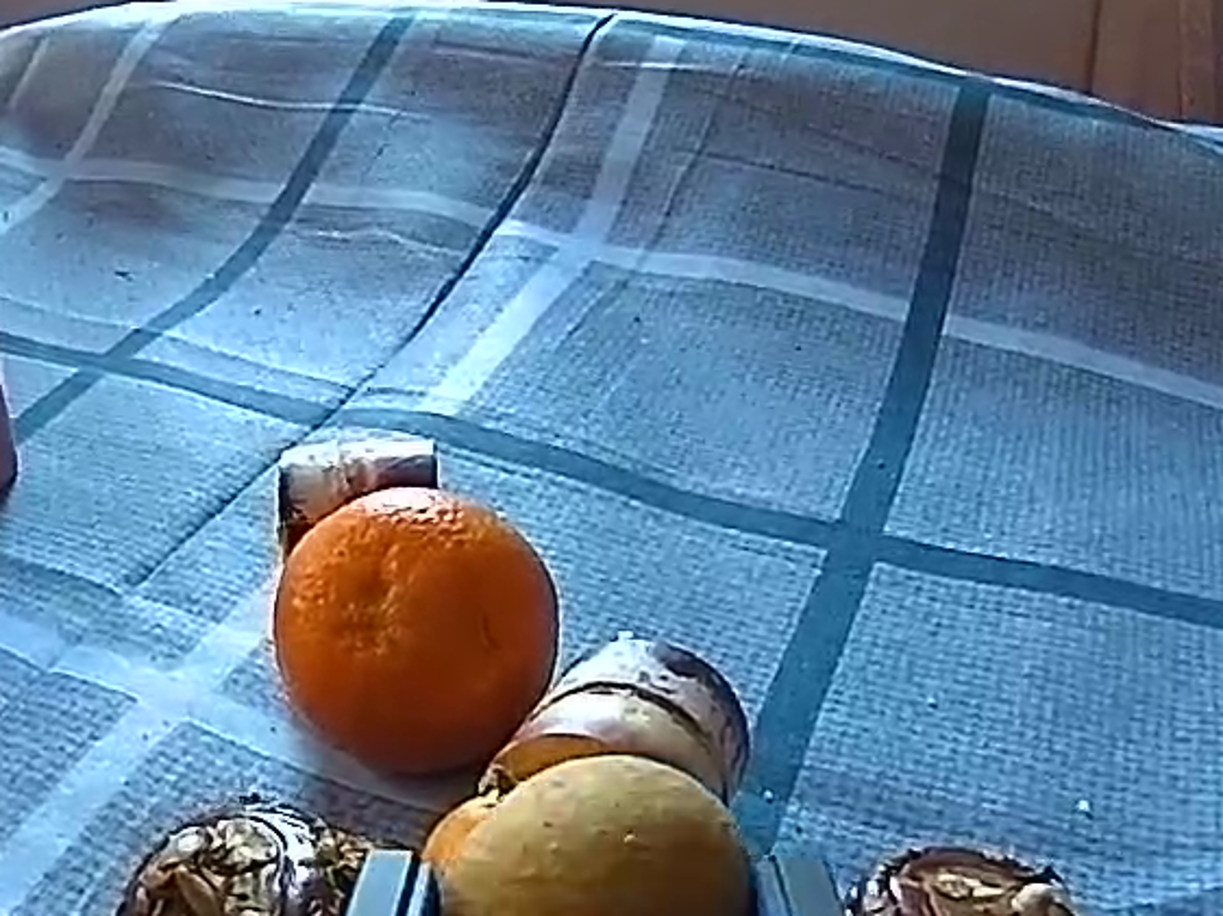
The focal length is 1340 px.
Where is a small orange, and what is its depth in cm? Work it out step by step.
Pixel: (414, 610)
Edge pixels: (314, 727), (514, 527)
Apparent size = √((514 − 314)² + (727 − 527)²) = 283 px
Physical size ≈ 4.6 cm
Distance = focal length × physical size ÷ apparent size = 1340 × 4.6 ÷ 283 = 21.8 cm
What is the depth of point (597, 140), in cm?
41.6
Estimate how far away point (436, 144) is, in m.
0.43
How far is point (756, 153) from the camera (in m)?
0.40
